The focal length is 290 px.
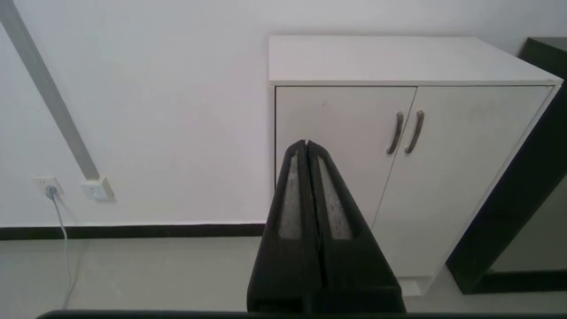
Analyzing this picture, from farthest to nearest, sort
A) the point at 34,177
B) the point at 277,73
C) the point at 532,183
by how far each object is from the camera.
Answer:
the point at 34,177 → the point at 532,183 → the point at 277,73

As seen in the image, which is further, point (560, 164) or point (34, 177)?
point (34, 177)

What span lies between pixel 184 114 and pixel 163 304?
0.57 m

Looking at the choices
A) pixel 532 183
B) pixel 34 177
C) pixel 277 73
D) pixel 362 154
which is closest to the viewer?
pixel 277 73

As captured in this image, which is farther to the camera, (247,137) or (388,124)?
(247,137)

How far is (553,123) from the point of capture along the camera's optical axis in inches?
23.39

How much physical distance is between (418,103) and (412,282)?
2.235ft

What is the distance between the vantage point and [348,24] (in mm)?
624

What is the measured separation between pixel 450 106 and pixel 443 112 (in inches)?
0.54

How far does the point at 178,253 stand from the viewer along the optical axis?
0.99 meters

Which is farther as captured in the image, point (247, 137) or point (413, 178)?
point (247, 137)

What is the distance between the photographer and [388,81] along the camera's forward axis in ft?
1.42

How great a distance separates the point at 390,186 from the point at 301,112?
25.8 cm

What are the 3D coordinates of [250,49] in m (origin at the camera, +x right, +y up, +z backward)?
(-0.069, 0.255, -0.643)

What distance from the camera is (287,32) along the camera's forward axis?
626 millimetres

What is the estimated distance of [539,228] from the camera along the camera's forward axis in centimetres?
69.0

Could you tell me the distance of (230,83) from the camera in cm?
69.0

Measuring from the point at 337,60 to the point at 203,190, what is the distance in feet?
1.94

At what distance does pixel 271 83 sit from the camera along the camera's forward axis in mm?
417

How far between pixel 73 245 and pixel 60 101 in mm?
564

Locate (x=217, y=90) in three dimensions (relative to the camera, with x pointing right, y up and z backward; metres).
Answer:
(-0.154, 0.177, -0.700)

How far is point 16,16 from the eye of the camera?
1.912ft

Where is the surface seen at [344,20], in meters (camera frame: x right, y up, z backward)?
(0.134, 0.307, -0.618)
